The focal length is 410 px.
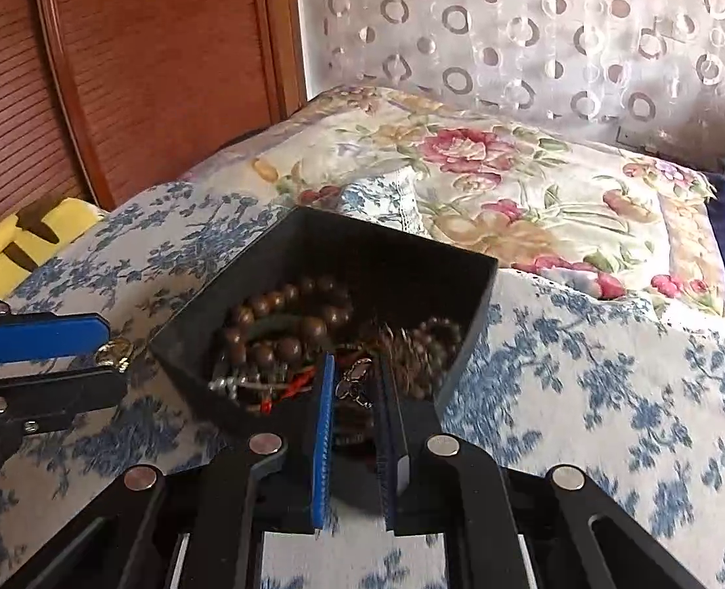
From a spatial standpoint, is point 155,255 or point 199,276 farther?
point 155,255

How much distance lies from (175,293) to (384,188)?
638 millimetres

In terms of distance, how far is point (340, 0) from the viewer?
5.683 feet

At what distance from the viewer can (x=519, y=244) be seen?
0.722m

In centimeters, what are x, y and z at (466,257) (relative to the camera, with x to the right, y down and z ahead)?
(5.4, -1.8, 20.3)

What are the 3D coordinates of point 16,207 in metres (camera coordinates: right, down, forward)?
(-0.747, -0.171, 0.618)

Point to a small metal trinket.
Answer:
(354, 380)

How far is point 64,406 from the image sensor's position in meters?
0.101

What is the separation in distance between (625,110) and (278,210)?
191.8 cm

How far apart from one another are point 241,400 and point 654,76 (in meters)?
2.055

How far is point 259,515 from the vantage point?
0.068 metres

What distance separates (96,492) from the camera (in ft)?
0.548

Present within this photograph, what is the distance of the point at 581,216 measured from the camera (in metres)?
0.806

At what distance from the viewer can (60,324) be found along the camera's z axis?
124 millimetres

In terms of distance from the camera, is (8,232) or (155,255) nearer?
(155,255)

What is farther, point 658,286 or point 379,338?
point 658,286

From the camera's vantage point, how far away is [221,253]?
310mm
